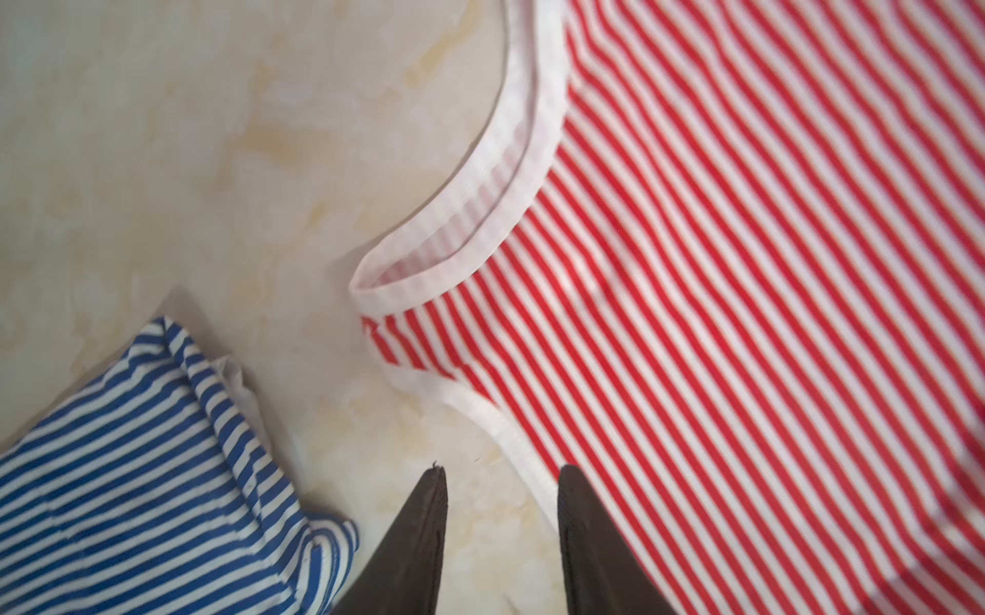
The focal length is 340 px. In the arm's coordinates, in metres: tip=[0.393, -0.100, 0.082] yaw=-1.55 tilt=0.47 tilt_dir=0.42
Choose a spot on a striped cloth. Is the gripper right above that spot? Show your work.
Striped cloth: at (152, 517)
Spot straight below the gripper: (521, 404)
Gap right in the image ~ -0.192 m
Gap up in the image ~ -0.060 m
Image right, in the arm's axes = (cos(yaw), sin(yaw)) = (cos(-1.55), sin(-1.55)) = (0.021, -1.000)
Image up, in the arm's axes = (-sin(yaw), cos(yaw)) = (1.000, 0.021)
Move = gap right * image right + gap up * image up = -0.192 * (0.021, -1.000) + (-0.060) * (1.000, 0.021) = (-0.064, 0.191) m
Target = tip + move = (0.393, -0.100) + (-0.064, 0.191) = (0.329, 0.091) m
Length of the move = sqrt((-0.064)**2 + 0.191**2) = 0.201 m
Lined up (within 0.02 m)? 0.201 >= 0.02, so no
